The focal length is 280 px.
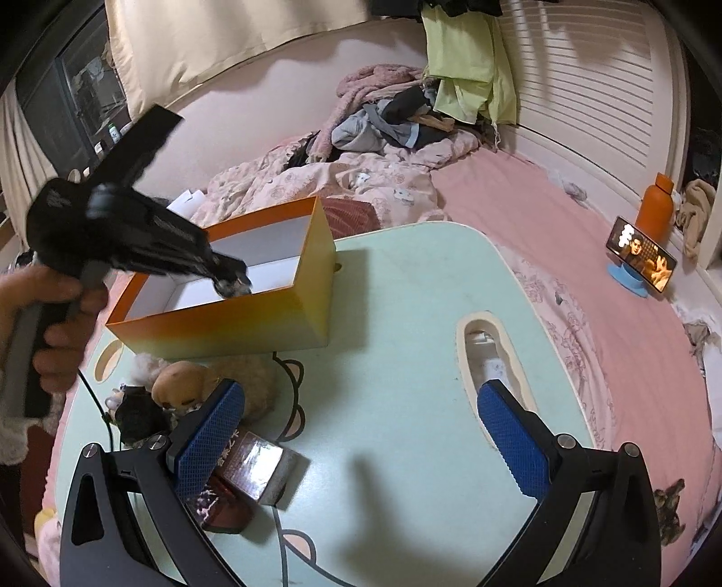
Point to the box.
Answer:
(253, 316)

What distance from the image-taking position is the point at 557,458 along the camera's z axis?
0.06m

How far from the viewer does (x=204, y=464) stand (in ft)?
0.23

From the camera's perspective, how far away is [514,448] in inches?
2.88

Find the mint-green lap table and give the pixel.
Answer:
(406, 316)

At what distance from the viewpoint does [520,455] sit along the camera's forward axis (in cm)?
6.9

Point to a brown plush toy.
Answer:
[181, 384]

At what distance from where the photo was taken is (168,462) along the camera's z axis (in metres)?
0.06

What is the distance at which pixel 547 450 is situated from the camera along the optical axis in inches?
2.32

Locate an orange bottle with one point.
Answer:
[657, 207]

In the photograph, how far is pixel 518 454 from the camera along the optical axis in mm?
70

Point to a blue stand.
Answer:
[627,281]

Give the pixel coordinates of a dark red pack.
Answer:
(253, 464)

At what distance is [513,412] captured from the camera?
8.0cm
